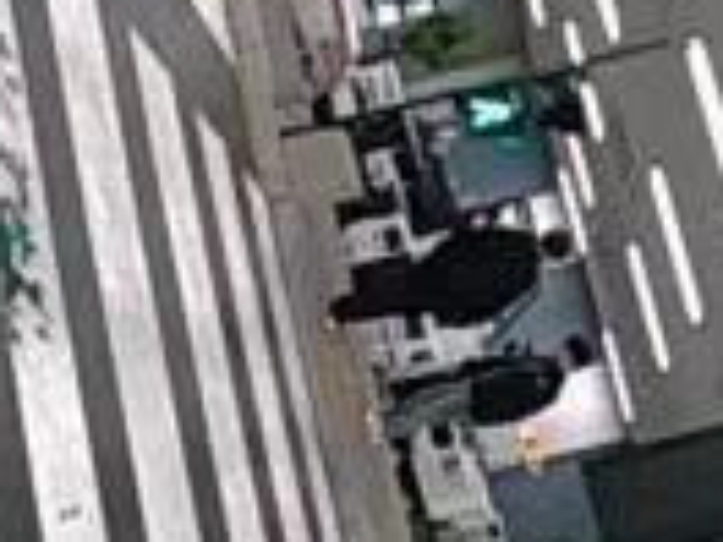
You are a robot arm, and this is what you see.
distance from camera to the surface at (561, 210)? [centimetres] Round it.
Depth: 799 cm.
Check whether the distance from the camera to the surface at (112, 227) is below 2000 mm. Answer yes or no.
no
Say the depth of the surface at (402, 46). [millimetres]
Approximately 7770 mm.
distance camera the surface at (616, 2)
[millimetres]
The camera is 7270 mm from the surface at (616, 2).
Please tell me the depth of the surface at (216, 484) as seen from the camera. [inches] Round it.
About 166 in.
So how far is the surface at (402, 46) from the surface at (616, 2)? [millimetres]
My estimate is 1372 mm.
